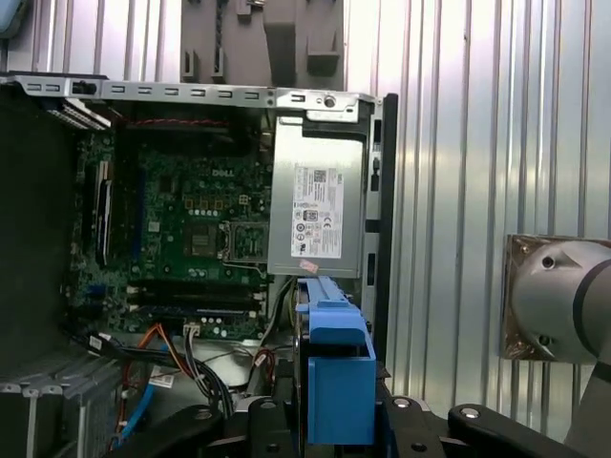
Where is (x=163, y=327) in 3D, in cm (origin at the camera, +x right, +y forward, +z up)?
(-16.1, 43.6, -10.9)

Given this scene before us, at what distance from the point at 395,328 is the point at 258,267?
0.193m

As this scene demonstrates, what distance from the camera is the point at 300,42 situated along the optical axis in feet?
1.577

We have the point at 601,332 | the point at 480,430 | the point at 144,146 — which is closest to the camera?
the point at 480,430

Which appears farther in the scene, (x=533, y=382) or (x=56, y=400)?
(x=533, y=382)

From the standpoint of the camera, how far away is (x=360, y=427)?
113 millimetres

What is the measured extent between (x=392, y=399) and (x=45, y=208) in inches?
16.88

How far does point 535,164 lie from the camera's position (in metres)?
0.491

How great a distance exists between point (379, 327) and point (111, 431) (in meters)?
0.295

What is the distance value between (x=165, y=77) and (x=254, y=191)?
0.193 m

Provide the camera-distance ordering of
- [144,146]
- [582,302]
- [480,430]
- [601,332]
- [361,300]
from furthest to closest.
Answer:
1. [144,146]
2. [582,302]
3. [601,332]
4. [361,300]
5. [480,430]

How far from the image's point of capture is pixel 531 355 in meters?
0.471

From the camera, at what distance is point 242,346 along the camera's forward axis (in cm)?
46.6

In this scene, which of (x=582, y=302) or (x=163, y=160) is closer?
(x=582, y=302)

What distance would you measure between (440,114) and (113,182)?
1.322 ft

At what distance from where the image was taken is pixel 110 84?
12.15 inches

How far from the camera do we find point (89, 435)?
0.339m

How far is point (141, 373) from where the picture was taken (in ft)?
1.362

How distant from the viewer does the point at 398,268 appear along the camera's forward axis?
0.487 metres

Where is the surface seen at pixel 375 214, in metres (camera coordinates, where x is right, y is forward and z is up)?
(0.060, 0.314, 0.016)

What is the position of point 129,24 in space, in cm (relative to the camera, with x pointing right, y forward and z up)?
(-22.7, 48.8, 27.3)

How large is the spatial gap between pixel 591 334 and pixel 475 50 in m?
0.368
